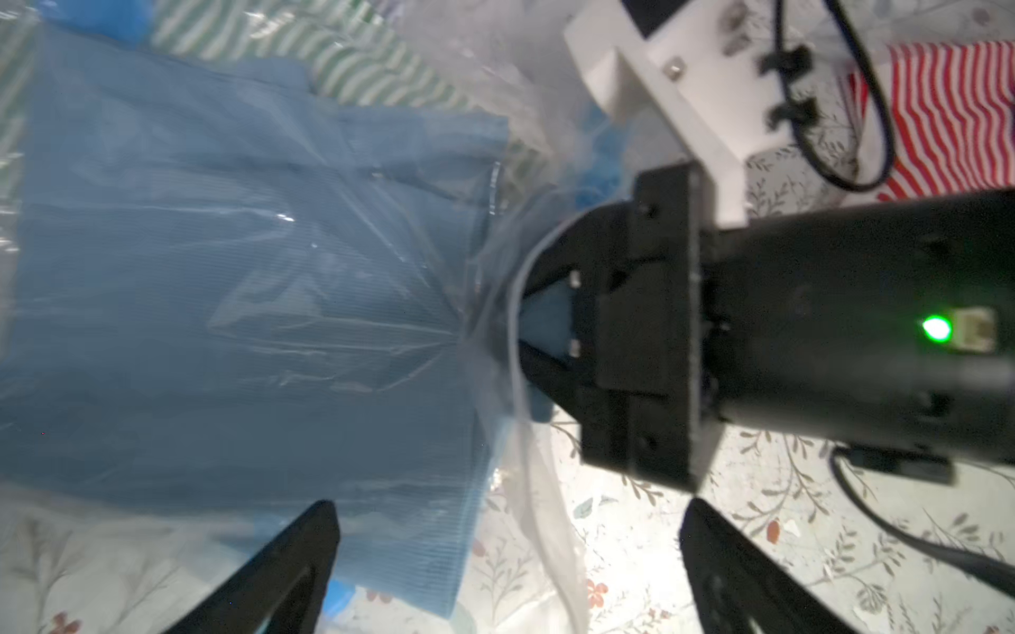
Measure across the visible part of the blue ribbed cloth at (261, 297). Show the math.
True span ≈ 21.7 cm
Endpoints: (228, 511), (297, 66)
Apparent span = √((297 - 228)² + (511 - 66)²) = 450 px
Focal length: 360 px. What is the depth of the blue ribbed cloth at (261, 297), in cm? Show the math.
Distance = focal length · true span / apparent span = 360 · 21.7 / 450 = 17.4 cm
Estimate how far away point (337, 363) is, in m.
0.185
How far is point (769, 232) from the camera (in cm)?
8.3
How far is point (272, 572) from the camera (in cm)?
7.0
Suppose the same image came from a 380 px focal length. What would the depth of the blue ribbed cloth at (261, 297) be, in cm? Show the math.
Distance = focal length · true span / apparent span = 380 · 21.7 / 450 = 18.3 cm
